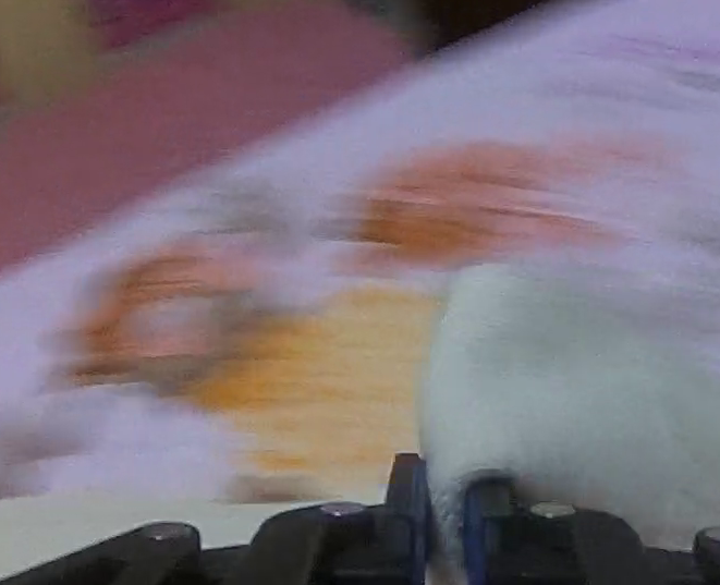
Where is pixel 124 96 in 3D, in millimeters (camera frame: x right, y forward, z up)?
(-564, 1829, 459)

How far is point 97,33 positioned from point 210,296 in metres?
2.306

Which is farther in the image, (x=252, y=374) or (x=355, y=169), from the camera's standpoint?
(x=355, y=169)

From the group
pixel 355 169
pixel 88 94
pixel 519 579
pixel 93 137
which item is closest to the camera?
pixel 519 579

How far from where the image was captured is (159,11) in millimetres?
2404

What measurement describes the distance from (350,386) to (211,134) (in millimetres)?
1168

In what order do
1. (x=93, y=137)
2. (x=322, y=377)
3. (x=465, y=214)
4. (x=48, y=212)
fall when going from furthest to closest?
(x=93, y=137)
(x=48, y=212)
(x=465, y=214)
(x=322, y=377)

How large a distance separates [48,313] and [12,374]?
47mm

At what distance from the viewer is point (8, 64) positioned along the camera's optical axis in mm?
2340

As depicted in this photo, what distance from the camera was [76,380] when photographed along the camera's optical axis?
0.349 m

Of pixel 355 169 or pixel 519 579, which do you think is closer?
pixel 519 579

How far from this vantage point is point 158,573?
0.083 m

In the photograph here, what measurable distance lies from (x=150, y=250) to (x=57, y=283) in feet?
0.208

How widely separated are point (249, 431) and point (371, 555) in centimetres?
19.1

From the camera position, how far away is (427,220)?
13.72 inches

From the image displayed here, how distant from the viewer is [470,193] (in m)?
0.354

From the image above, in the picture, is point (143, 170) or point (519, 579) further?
point (143, 170)

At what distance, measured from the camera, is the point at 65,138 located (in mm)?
1703

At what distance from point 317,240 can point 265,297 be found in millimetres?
41

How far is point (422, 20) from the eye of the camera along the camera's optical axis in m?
2.989

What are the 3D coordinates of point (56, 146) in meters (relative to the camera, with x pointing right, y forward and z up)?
(-0.679, 1.693, 0.318)

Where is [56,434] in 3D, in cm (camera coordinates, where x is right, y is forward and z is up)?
(-13.0, 32.4, -5.9)

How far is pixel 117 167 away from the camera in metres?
1.416
